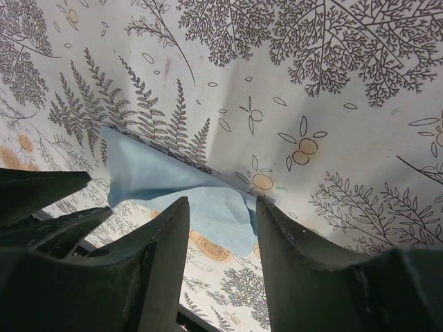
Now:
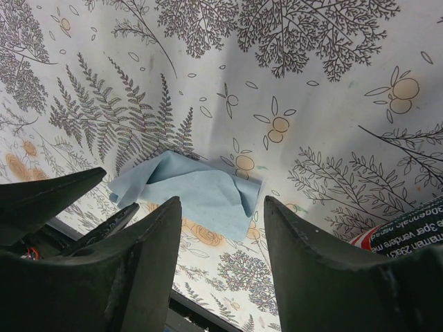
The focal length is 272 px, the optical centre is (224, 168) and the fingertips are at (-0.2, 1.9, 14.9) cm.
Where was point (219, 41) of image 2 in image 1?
[247, 51]
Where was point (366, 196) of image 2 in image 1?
[394, 229]
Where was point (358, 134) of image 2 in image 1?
[395, 165]
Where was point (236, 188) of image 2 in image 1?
[245, 206]
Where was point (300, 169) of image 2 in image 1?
[323, 194]
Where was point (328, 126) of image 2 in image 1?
[362, 153]
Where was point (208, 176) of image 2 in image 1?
[215, 191]
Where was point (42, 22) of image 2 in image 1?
[46, 11]
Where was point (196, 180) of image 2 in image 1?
[202, 194]
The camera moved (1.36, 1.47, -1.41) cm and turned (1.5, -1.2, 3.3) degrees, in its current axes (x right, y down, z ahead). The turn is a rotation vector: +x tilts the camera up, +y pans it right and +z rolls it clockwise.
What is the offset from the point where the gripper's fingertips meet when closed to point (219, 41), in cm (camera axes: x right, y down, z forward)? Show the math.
Same point in image 1: (247, 51)
Lens distortion: small
With the camera's turn undone = (247, 51) rotated by (-1.5, 1.2, -3.3) degrees = (246, 58)
Shift in x = 246 − 219 = 27 px
Pixels from centre = 246 − 224 = 22 px
Depth = (focal length × move right − pixels from centre × move ahead) ÷ shift = (272 × 1.36 − 22 × (-1.41)) ÷ 27 = (369.92 − (-31.02)) ÷ 27 = 400.94 ÷ 27 = 14.8 cm
Right of the camera = (x − centre x) × depth ÷ focal length = (219 − 224) × 14.8 ÷ 272 = -0.3 cm
Down from the camera = (y − centre y) × depth ÷ focal length = (41 − 168) × 14.8 ÷ 272 = -6.9 cm
From the fingertips = (right, down, depth) − fingertips = (-0.3, -6.9, 14.8) − (-0.2, 1.9, 14.9) = (-0.1, -8.8, -0.1) cm
Would closing now pinch that exact spot? no
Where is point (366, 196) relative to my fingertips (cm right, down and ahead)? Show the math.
Same point in image 1: (394, 229)
Lens distortion: small
With the camera's turn undone = (394, 229) rotated by (-1.5, 1.2, -3.3) degrees = (407, 227)
Shift in x = 407 − 366 = 41 px
Pixels from centre = 407 − 224 = 183 px
Depth = (focal length × move right − pixels from centre × move ahead) ÷ shift = (272 × 1.36 − 183 × (-1.41)) ÷ 41 = (369.92 − (-258.03)) ÷ 41 = 627.95 ÷ 41 = 15.3 cm
Right of the camera = (x − centre x) × depth ÷ focal length = (366 − 224) × 15.3 ÷ 272 = 8.0 cm
Down from the camera = (y − centre y) × depth ÷ focal length = (196 − 168) × 15.3 ÷ 272 = 1.6 cm
From the fingertips = (right, down, depth) − fingertips = (8.0, 1.6, 15.3) − (-0.2, 1.9, 14.9) = (8.2, -0.3, 0.4) cm
Would closing now pinch that exact spot? no
